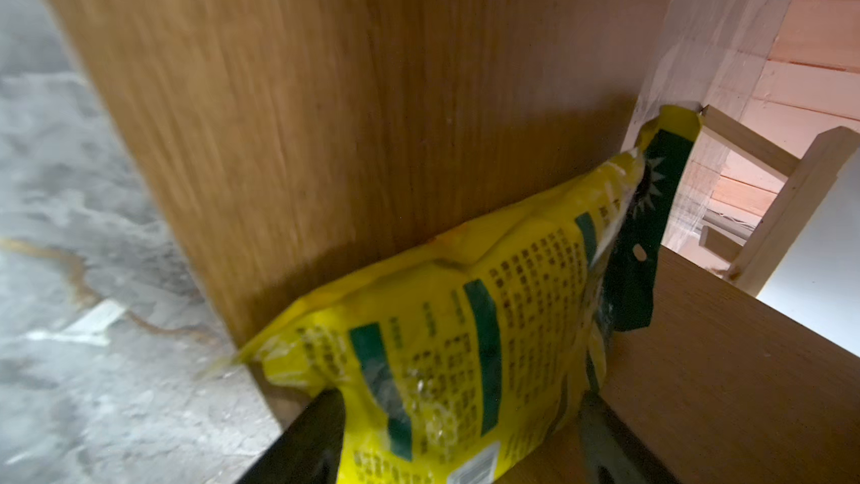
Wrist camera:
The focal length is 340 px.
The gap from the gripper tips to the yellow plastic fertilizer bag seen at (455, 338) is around 1.3 in.
